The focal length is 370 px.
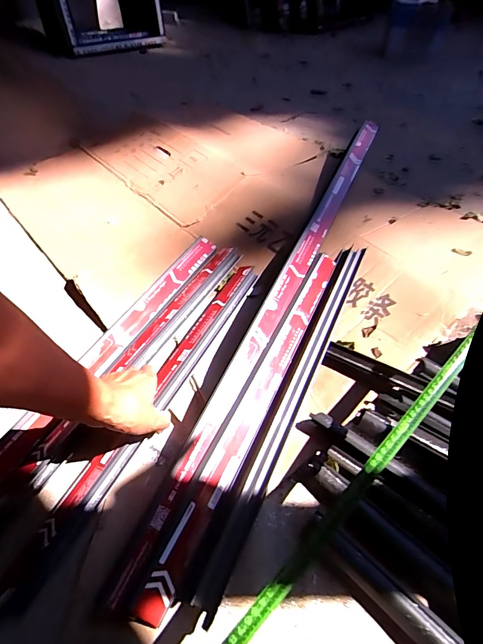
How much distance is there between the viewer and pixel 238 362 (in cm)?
58.9

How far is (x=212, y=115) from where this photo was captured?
1.289 m

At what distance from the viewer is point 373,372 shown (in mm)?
594

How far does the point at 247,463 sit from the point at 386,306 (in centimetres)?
37.4

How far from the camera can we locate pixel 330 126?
1.270 m

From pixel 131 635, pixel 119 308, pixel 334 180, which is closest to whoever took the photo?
pixel 131 635

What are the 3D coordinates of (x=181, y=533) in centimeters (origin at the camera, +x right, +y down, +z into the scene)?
(-7.2, 25.2, 44.7)

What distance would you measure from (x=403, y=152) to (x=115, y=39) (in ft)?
5.111

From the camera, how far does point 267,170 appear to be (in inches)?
37.15

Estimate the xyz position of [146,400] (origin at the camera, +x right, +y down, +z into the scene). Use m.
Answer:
(-0.126, 0.103, 0.496)

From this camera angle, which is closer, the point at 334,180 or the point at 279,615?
the point at 279,615

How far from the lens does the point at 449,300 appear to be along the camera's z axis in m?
0.658

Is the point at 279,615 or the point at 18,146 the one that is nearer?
the point at 279,615

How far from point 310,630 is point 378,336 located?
16.74 inches

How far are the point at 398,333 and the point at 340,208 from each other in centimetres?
32.5

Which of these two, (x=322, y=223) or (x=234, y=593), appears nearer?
(x=234, y=593)

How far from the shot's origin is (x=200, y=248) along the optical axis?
79.9 cm

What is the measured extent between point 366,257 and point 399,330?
0.173 m

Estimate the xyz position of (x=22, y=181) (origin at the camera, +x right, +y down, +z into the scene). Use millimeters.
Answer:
(-623, -399, 1061)

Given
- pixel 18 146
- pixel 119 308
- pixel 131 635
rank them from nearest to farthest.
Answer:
pixel 131 635 → pixel 119 308 → pixel 18 146

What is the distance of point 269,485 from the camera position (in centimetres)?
48.8

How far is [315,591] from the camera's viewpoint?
1.415ft

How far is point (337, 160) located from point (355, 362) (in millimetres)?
703
